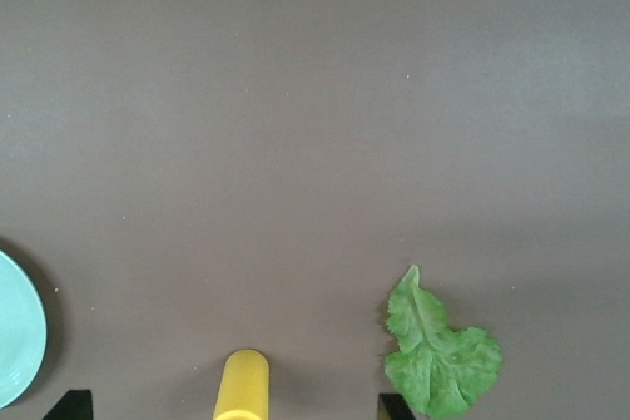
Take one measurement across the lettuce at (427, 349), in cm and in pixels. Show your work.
Physical size ≈ 13.6 cm
Opposite edges: (387, 313), (479, 396)
Size in pixels = √((479 − 387)² + (396 − 313)²) = 124 px
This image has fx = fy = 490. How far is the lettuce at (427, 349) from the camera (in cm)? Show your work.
Depth = focal length × physical size ÷ size in pixels = 490 × 13.6 ÷ 124 = 53.7 cm
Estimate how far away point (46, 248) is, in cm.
50.0
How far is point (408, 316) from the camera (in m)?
0.500
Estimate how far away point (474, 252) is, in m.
0.498
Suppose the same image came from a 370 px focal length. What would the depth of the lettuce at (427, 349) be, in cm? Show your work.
Depth = focal length × physical size ÷ size in pixels = 370 × 13.6 ÷ 124 = 40.6 cm
